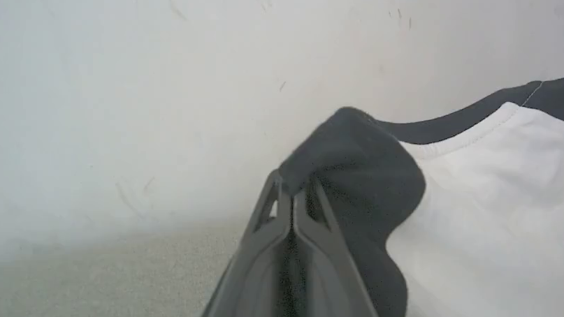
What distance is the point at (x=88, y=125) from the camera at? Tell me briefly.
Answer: Looks like 43.7 cm.
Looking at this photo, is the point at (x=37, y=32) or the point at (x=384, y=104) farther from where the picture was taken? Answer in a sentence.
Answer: I think the point at (x=384, y=104).
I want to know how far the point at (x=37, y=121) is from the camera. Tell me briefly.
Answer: 42.1 cm.
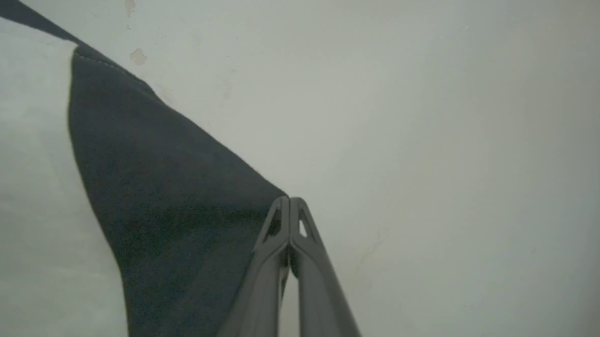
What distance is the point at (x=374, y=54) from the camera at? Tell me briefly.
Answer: Looks like 26.7 cm.
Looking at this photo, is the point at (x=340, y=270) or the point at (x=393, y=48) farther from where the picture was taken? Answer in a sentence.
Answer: I think the point at (x=340, y=270).
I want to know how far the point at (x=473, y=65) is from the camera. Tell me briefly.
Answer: 27.2 cm.
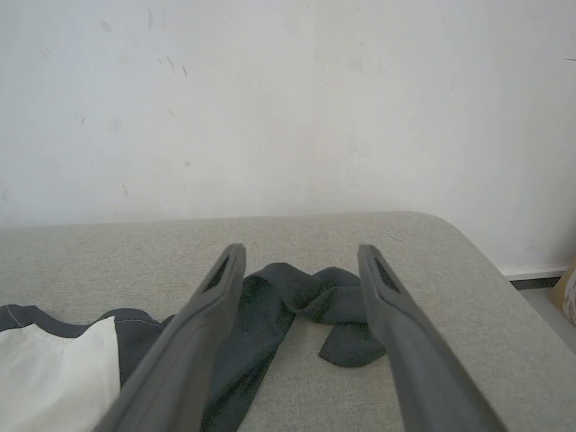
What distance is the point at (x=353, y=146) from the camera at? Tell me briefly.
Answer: Looks like 52.6 cm.
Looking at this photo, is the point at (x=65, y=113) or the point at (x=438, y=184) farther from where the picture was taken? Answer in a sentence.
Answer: I think the point at (x=438, y=184).
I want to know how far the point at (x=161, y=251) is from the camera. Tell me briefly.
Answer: 38.6 cm.
